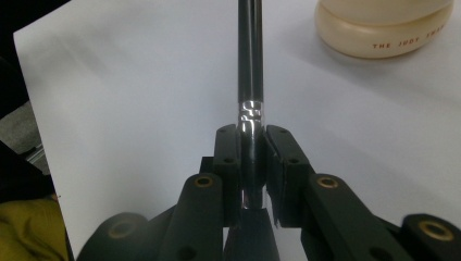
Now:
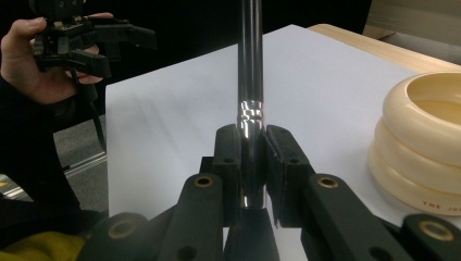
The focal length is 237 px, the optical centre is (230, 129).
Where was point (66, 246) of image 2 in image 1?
[27, 209]
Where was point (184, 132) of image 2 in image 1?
[114, 56]
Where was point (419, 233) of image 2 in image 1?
on the gripper
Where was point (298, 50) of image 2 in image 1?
out of view
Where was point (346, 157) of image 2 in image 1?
[294, 31]
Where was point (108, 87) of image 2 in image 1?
[16, 35]
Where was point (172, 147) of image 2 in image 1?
[103, 75]
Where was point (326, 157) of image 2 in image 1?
[273, 36]
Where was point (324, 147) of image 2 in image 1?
[270, 27]
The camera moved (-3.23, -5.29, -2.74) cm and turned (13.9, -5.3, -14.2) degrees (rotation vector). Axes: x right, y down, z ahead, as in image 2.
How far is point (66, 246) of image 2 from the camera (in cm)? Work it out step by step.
Same point in image 1: (27, 209)
Lens distortion: small
Without the rotation = (27, 209) rotated by (-13.9, 5.3, 14.2) degrees = (27, 217)
Parallax in x = 27 − 66 = -39 px
Pixels from centre = 27 − 230 = -203 px
Depth = (focal length × move right − pixels from centre × move ahead) ÷ parallax = (237 × (-3.23) − (-203) × (-2.74)) ÷ (-39) = (-765.51 − 556.22) ÷ (-39) = -1321.73 ÷ (-39) = 33.9 cm
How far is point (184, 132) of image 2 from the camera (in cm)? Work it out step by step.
Same point in image 1: (114, 56)
Lens distortion: small
Without the rotation = (114, 56) rotated by (-13.9, 5.3, 14.2) degrees = (158, 96)
Parallax in y = 96 − 132 = -36 px
Pixels from centre = 96 − 129 = -33 px
Depth = (focal length × move down − pixels from centre × move ahead) ÷ parallax = (237 × (-5.29) − (-33) × (-2.74)) ÷ (-36) = (-1253.73 − 90.42) ÷ (-36) = -1344.15 ÷ (-36) = 37.3 cm
